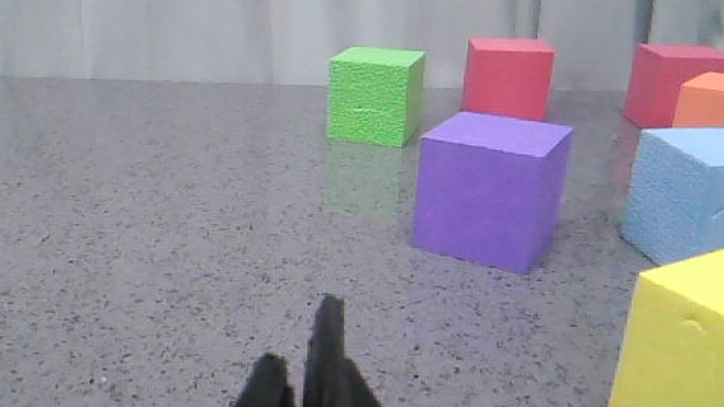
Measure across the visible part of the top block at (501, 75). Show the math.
Physical span ~ 6.8 cm
Opposite edges: (465, 71), (550, 81)
Apparent span = sqrt((550 - 465)**2 + (81 - 71)**2) = 86 px
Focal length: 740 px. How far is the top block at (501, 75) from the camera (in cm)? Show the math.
Depth = focal length * physical span / apparent span = 740 * 6.8 / 86 = 58.5 cm
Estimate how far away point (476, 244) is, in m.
0.369
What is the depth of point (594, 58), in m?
0.738
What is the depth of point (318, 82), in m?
0.752
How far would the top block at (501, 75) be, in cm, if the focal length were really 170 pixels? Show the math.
Depth = focal length * physical span / apparent span = 170 * 6.8 / 86 = 13.4 cm
